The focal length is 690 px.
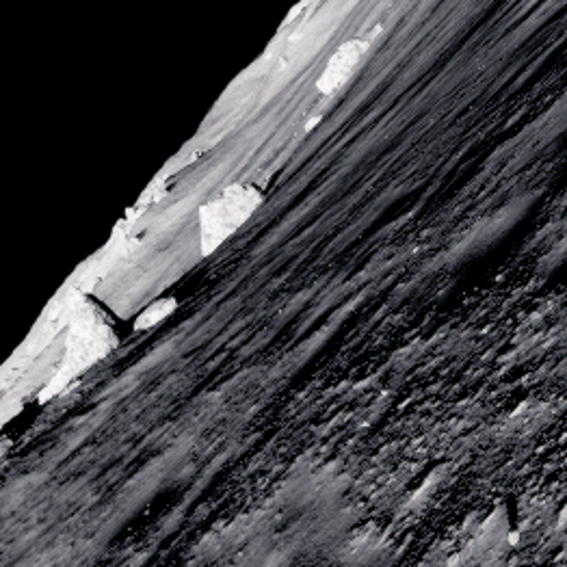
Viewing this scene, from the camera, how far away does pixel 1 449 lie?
20.1 metres

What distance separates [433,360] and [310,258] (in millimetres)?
6831

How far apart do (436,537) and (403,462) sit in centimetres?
70

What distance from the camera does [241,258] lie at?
19.7 m

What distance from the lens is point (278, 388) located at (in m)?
6.49

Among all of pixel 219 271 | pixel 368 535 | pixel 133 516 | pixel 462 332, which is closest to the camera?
pixel 368 535

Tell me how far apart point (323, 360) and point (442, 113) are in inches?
263

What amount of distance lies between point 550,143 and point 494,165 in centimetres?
91

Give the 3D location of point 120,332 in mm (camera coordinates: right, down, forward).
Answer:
(-4912, 1552, 23291)

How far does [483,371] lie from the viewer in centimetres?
335

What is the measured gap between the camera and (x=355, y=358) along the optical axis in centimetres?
523

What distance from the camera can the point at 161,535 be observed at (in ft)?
19.9

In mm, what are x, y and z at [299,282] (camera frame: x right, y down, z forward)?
(295, -12, 9866)

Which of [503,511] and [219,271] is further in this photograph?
[219,271]

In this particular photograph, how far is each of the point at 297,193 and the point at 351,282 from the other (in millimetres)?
16257

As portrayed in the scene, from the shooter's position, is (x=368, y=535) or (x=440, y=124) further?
(x=440, y=124)

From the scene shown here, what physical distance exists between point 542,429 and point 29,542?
403 inches

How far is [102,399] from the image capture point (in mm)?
17141

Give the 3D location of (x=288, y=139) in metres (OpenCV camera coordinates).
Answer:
(1.12, -15.31, 75.18)

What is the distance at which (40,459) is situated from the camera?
16.7 metres

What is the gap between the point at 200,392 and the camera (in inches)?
380

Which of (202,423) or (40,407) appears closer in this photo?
(202,423)

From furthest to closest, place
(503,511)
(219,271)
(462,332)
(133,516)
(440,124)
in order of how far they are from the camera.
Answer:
(219,271) > (440,124) > (133,516) > (462,332) > (503,511)
